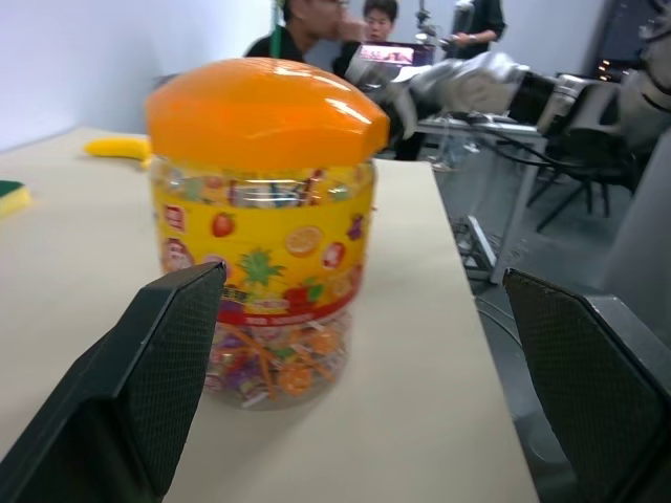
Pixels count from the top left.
> Before the grasp: does the jar fit within a 30cm grip aperture? Return a boolean.
True
> Whats the length of the jar
Use centimeters. Round it.
Approximately 20cm.
> What's the camera depth reading for the jar? Use centimeters. Round it.
Approximately 20cm.
